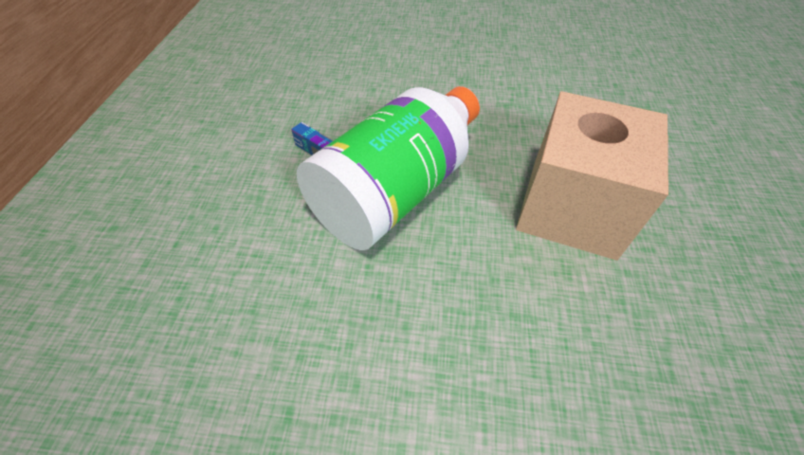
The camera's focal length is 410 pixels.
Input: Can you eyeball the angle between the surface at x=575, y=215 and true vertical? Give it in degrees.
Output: 0
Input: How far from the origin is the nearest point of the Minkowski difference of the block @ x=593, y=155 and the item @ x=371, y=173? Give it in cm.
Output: 4.9
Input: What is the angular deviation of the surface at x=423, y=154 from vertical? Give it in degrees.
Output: 39
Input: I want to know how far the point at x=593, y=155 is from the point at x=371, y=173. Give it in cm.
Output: 13.4
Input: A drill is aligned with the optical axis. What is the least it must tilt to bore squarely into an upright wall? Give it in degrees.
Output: 52
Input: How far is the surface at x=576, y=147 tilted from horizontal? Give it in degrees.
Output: 0
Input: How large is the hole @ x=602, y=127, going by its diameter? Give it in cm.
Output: 3.2
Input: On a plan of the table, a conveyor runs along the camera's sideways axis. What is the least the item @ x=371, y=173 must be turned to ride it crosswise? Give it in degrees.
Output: 39
